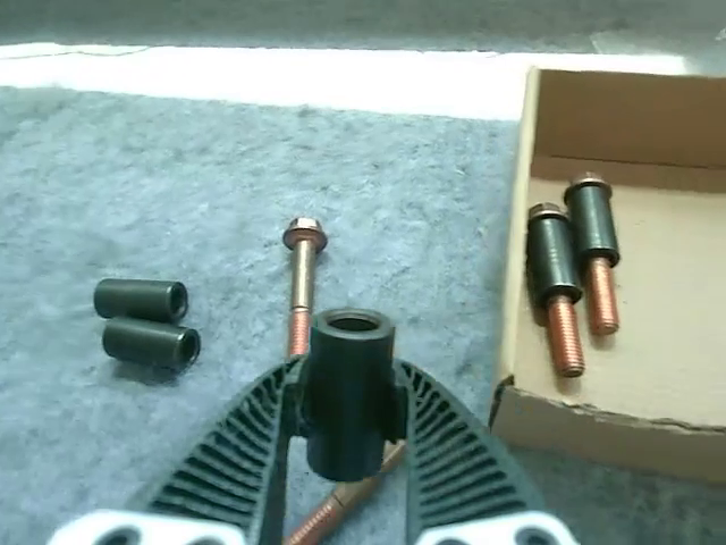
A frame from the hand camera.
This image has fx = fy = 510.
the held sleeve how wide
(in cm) 2.1
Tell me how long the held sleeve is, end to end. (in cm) 3.9
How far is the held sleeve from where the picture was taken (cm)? 10.9
